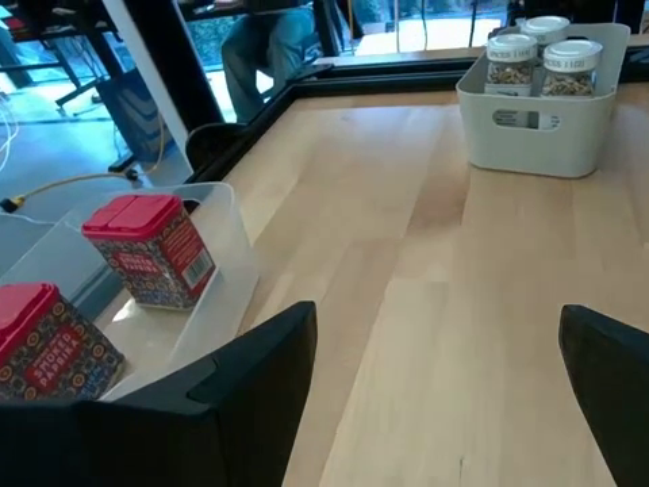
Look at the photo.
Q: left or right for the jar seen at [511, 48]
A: right
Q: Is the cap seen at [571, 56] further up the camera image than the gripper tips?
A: yes
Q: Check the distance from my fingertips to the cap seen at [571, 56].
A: ~32.1 centimetres
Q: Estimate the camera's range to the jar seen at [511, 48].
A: ~37.9 centimetres
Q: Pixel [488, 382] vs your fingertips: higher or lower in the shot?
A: lower
